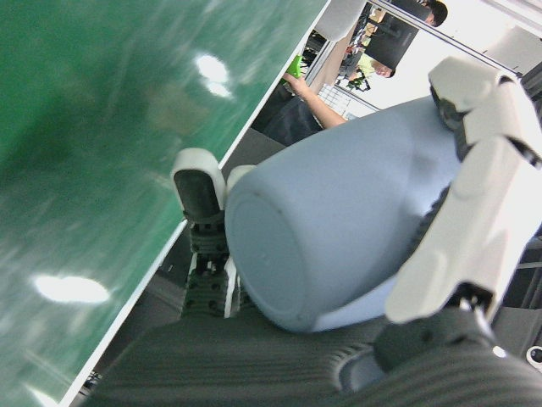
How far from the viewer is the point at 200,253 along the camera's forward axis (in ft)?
0.58

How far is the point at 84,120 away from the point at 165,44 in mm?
68

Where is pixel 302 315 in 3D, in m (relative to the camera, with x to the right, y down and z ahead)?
(0.007, 0.026, 0.095)

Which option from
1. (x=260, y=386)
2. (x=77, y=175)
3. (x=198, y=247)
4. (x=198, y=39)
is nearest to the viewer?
(x=260, y=386)

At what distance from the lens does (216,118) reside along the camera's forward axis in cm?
28.0

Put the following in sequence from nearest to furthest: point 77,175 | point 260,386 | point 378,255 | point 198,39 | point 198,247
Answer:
point 260,386 → point 378,255 → point 198,247 → point 77,175 → point 198,39

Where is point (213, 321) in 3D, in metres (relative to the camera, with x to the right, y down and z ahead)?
(-0.014, 0.028, 0.097)

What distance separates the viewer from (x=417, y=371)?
0.214ft

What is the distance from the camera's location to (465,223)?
79 mm

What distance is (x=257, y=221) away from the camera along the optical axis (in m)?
0.10

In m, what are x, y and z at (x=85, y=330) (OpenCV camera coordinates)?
(-0.116, 0.077, 0.244)

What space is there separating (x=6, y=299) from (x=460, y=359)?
0.22 m

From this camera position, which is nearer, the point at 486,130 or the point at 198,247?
the point at 486,130

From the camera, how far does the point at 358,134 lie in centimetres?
10.8

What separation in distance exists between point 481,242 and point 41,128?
19.9 centimetres

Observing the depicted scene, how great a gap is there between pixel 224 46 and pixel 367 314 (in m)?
0.23

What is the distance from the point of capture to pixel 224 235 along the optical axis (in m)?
0.17

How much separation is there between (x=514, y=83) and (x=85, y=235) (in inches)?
8.52

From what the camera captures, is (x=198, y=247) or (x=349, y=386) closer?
(x=349, y=386)

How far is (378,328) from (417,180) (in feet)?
0.13

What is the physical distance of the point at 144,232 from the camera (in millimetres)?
256

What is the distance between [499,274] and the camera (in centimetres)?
7.4

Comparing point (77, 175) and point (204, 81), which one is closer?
point (77, 175)
